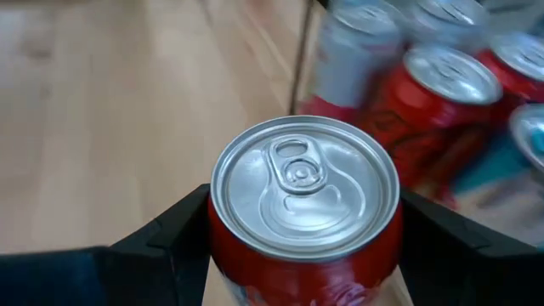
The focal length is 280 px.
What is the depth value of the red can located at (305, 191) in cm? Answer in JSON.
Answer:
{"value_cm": 7.6}
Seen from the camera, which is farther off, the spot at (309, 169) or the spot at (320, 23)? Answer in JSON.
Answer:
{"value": "spot at (320, 23)"}
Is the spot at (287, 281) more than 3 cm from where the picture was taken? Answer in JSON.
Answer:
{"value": true}
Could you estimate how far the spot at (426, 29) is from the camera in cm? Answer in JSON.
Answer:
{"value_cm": 21.5}
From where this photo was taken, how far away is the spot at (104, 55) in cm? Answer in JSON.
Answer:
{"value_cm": 40.4}
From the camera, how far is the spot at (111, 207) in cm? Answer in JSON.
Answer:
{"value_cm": 26.8}
